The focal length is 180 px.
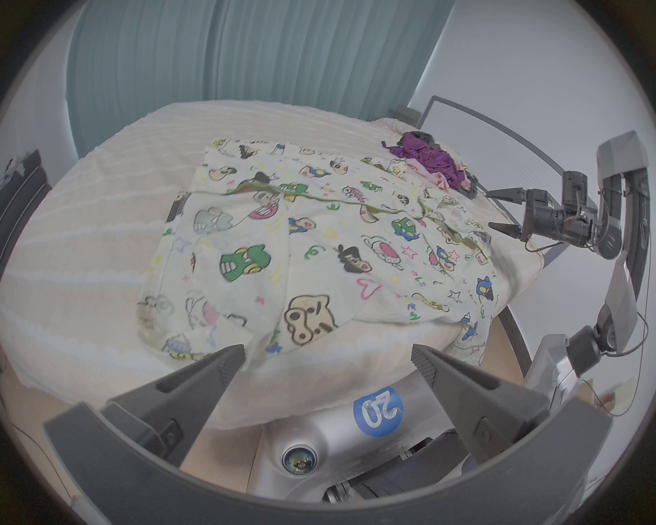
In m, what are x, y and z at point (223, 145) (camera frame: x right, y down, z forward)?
(-0.220, -0.249, 0.304)

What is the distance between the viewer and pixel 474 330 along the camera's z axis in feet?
0.671

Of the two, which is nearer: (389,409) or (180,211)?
(180,211)

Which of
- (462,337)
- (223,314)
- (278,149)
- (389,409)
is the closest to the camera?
(223,314)

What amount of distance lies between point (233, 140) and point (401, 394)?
626mm

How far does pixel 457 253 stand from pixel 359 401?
1.006 ft

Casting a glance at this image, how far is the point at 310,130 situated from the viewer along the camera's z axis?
52.9 centimetres

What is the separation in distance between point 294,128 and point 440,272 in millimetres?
613

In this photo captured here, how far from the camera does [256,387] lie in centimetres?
10.7

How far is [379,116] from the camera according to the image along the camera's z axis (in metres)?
1.445

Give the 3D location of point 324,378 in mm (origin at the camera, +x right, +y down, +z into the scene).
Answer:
(-2, 96, 130)

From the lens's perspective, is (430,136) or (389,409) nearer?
(389,409)

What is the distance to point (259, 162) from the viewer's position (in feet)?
0.935

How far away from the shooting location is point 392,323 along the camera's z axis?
0.166m

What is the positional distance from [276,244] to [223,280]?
6.2 cm

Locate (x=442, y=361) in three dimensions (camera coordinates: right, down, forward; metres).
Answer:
(0.050, 0.043, 0.062)

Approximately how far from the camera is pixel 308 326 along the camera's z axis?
134 millimetres

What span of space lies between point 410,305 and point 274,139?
487mm

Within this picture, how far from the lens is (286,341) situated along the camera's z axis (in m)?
0.126

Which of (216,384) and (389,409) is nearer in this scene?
(216,384)

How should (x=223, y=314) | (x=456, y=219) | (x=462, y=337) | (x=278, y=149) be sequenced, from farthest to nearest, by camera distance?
(x=456, y=219), (x=278, y=149), (x=462, y=337), (x=223, y=314)

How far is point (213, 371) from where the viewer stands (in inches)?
2.54

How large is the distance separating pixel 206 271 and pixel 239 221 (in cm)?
7.2
